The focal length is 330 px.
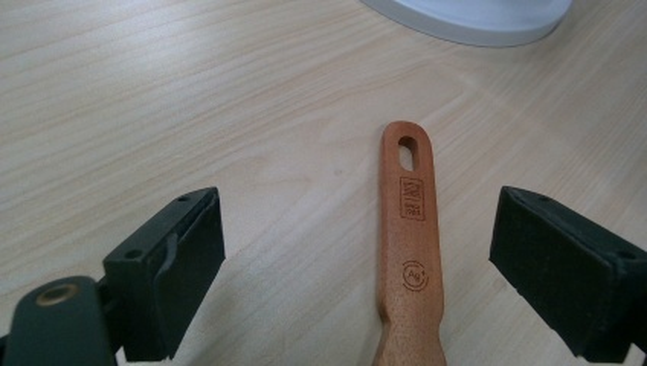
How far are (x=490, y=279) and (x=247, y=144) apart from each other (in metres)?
0.12

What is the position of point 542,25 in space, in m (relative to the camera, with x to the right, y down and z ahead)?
(0.151, -0.109, 0.227)

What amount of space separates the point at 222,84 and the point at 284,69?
0.114 feet

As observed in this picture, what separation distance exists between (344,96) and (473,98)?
0.08m

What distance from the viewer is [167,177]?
0.457ft

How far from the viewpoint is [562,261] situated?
7.1cm

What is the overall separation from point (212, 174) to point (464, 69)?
0.540ft

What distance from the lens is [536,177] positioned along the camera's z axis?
0.17 metres

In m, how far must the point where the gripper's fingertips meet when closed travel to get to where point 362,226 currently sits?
0.03

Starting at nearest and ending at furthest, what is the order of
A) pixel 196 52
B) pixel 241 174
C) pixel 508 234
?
pixel 508 234 → pixel 241 174 → pixel 196 52

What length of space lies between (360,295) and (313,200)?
44mm

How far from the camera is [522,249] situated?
8.4 centimetres

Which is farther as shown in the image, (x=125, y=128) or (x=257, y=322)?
(x=125, y=128)

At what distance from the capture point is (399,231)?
0.14m

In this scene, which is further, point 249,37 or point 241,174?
point 249,37

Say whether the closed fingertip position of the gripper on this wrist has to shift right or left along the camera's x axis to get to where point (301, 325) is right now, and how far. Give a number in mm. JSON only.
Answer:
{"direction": "left", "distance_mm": 18}

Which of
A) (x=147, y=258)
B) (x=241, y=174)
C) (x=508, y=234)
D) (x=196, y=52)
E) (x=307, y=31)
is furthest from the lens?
(x=307, y=31)

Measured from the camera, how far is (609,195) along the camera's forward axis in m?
0.18

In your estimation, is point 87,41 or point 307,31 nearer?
point 87,41

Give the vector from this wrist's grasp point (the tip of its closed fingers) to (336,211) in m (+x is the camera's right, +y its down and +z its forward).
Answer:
(-0.004, 0.005, 0.032)

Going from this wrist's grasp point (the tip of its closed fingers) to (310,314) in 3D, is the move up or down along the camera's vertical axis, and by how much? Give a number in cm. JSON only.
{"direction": "down", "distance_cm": 4.2}

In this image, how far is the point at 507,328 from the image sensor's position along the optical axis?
5.23 inches

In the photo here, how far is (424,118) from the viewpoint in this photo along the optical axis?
181 millimetres

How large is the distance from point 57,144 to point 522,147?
0.746ft

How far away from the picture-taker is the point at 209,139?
0.15 m

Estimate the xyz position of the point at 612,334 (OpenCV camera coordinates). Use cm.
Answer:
(5.6, 2.9, 6.3)

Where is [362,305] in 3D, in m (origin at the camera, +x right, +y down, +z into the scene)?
(0.015, 0.048, 0.128)
